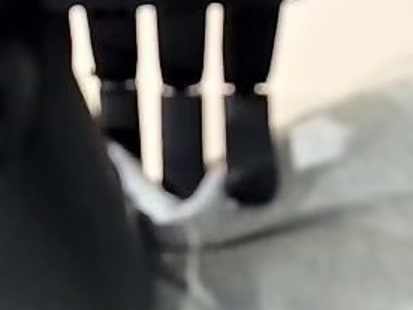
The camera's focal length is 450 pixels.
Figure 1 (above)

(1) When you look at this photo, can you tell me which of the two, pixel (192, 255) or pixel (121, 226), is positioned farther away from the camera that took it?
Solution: I'd go with pixel (192, 255).
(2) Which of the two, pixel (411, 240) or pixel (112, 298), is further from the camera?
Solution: pixel (411, 240)
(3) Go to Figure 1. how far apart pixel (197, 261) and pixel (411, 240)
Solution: Looks like 7.5 centimeters.
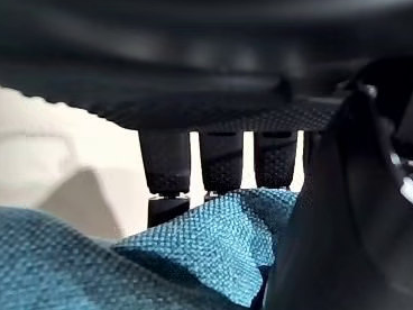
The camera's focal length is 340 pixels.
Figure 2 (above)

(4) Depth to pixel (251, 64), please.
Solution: About 6.1 centimeters.
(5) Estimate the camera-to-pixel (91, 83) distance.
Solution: Around 6.8 centimeters.
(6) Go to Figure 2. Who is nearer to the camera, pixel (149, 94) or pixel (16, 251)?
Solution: Pixel (149, 94), by the look of it.
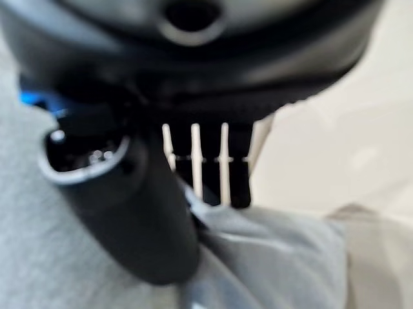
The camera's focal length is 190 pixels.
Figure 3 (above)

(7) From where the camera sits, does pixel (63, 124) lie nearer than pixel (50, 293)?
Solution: yes
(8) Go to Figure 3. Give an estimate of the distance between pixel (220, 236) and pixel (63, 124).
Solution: They're about 10.3 centimeters apart.
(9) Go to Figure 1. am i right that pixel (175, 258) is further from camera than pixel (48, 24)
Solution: yes
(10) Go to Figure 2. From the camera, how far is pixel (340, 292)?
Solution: That's 6.4 centimeters.
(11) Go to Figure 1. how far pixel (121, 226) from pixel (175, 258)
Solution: It comes to 3.5 centimeters.
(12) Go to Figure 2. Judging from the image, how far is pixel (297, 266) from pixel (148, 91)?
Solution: Close to 4.9 centimeters.
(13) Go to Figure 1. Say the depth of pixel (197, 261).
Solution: The camera is 12.9 centimeters from pixel (197, 261).
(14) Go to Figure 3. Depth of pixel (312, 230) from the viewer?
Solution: The depth is 14.9 centimeters.
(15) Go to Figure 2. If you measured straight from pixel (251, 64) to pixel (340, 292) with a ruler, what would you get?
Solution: Around 4.7 centimeters, point to point.
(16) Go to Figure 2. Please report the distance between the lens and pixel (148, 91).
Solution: Close to 6.7 centimeters.
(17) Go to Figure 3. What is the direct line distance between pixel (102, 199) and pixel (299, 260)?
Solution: Around 13.2 centimeters, point to point.
